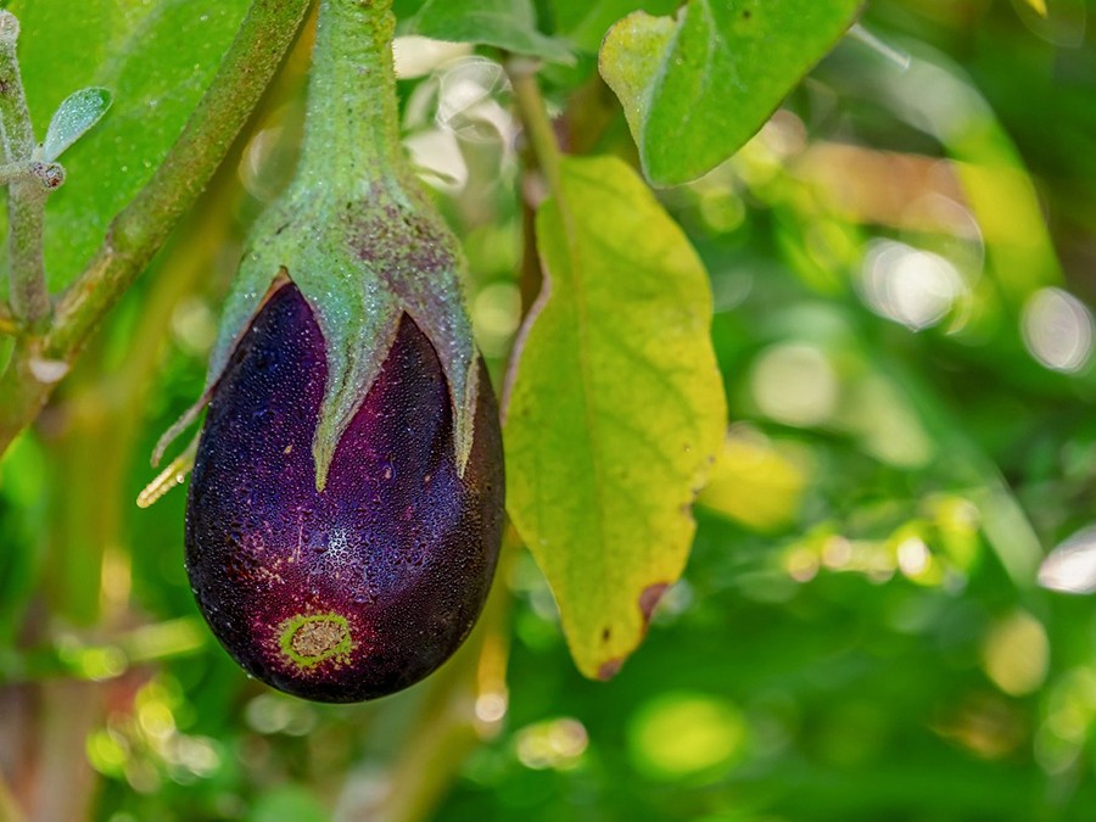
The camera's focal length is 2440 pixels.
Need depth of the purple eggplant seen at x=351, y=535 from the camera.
around 43.8 centimeters
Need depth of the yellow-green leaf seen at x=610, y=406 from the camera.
around 52.0 centimeters
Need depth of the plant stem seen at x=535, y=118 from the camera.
around 54.4 centimeters
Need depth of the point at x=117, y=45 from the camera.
around 48.0 centimeters
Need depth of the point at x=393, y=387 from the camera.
around 44.5 centimeters
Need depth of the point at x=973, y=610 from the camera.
around 80.9 centimeters
